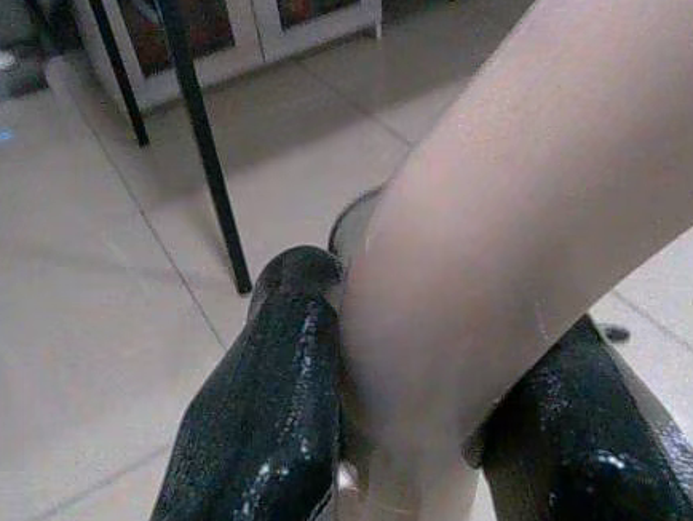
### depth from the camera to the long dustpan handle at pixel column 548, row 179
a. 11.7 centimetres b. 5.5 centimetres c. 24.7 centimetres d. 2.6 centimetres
b

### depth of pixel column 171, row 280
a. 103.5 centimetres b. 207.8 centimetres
a

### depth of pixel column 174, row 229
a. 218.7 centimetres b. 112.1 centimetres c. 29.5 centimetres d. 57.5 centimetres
b

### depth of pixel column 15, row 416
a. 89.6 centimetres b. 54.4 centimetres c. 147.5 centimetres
a

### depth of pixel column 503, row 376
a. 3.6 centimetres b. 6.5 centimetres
b

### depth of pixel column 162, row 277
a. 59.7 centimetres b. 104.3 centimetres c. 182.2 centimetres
b

